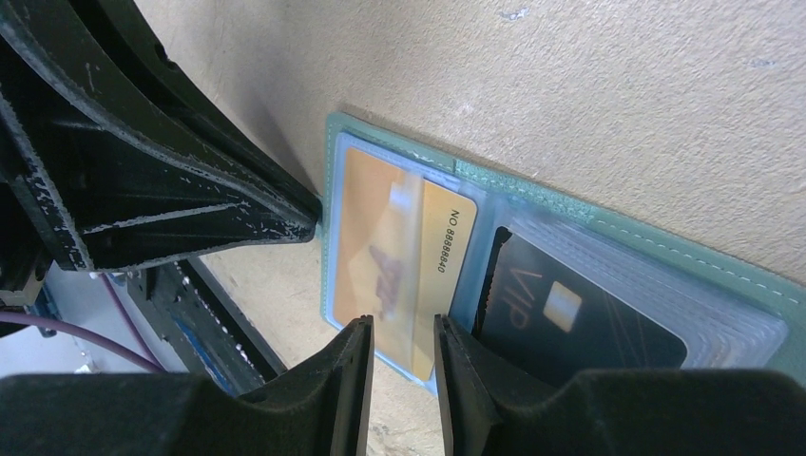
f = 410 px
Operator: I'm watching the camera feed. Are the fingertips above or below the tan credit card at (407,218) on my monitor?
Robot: Below
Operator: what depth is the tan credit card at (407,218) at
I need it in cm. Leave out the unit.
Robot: 14.5
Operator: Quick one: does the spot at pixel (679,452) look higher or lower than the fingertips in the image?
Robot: Lower
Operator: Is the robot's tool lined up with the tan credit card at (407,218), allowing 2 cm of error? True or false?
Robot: False
